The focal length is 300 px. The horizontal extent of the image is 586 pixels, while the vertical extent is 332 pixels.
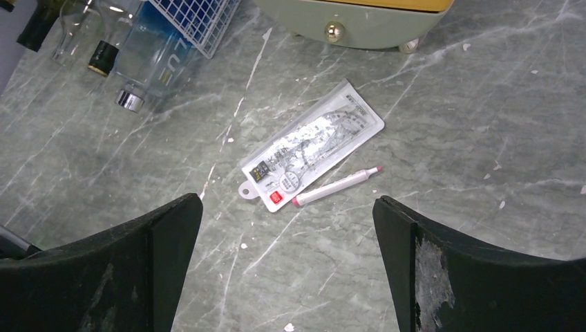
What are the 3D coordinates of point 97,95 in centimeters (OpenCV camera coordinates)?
(-33.9, -11.7, 50.2)

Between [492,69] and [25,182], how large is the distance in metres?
0.716

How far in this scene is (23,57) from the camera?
0.580m

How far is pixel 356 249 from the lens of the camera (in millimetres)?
335

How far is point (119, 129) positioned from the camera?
0.471m

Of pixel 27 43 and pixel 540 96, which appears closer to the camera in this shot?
pixel 540 96

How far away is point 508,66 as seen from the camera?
33.6 cm

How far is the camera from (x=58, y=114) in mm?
517

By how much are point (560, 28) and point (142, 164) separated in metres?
0.558

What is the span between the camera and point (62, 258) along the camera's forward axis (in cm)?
6.9

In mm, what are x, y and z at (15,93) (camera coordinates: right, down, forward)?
(-535, -134, 561)

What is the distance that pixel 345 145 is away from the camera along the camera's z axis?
363 millimetres

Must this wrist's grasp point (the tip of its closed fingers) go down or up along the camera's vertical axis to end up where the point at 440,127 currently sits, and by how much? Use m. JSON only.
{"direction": "up", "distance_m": 0.061}

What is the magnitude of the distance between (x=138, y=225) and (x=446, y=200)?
12.17 inches

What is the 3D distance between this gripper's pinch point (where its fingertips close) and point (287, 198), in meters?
0.220

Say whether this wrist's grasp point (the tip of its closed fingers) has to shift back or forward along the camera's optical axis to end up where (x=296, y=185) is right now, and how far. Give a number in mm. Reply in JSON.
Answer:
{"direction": "forward", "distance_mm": 217}

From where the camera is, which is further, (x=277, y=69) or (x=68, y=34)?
(x=68, y=34)

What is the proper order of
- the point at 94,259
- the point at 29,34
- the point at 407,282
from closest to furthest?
the point at 94,259
the point at 407,282
the point at 29,34

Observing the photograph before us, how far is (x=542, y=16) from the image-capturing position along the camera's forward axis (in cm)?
33.9

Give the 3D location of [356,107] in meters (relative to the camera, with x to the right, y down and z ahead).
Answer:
(0.072, -0.070, 0.369)

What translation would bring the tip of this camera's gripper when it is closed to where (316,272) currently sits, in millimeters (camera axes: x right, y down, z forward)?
(26, 105, 192)

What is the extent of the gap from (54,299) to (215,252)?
1.097ft

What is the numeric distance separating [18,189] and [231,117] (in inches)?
15.96

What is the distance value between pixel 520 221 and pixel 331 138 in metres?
0.216

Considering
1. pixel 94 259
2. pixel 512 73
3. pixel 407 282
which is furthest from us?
pixel 512 73

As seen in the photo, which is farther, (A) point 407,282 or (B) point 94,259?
(A) point 407,282

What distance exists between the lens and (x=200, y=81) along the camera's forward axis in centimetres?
44.9
